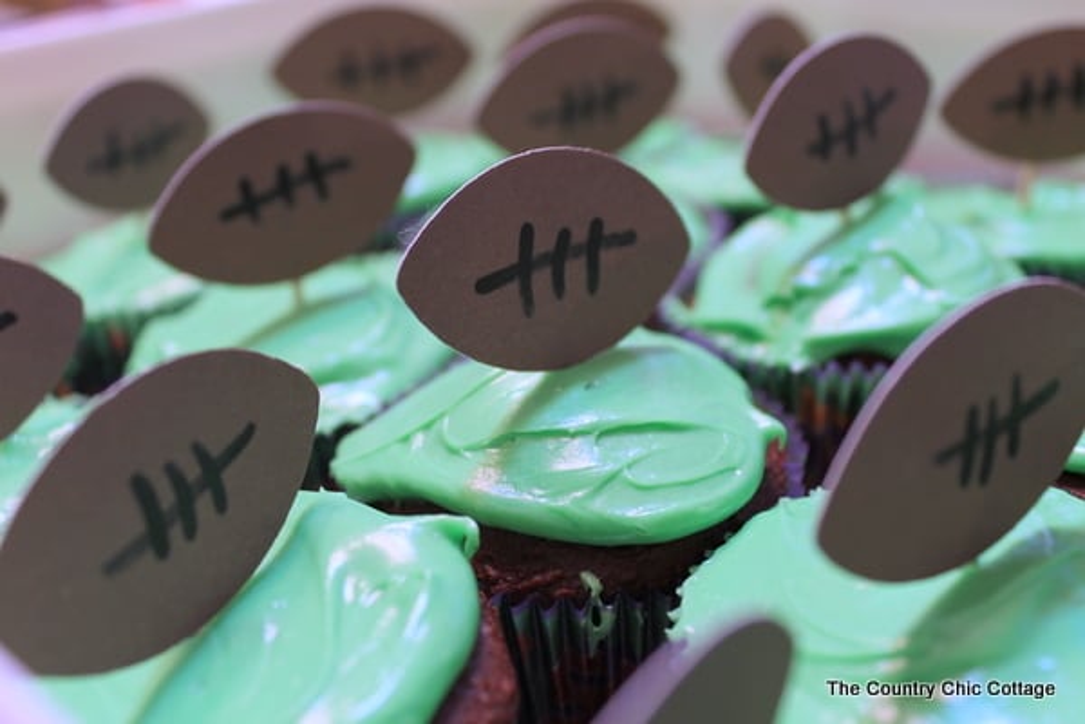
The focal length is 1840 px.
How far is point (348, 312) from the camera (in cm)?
36.2
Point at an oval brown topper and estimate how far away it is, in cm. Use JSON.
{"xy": [543, 257], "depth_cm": 29.0}
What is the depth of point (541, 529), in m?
0.29
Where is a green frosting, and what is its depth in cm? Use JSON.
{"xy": [572, 444], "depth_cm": 29.6}
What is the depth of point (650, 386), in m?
0.31
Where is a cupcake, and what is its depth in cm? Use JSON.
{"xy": [834, 301], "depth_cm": 34.1}
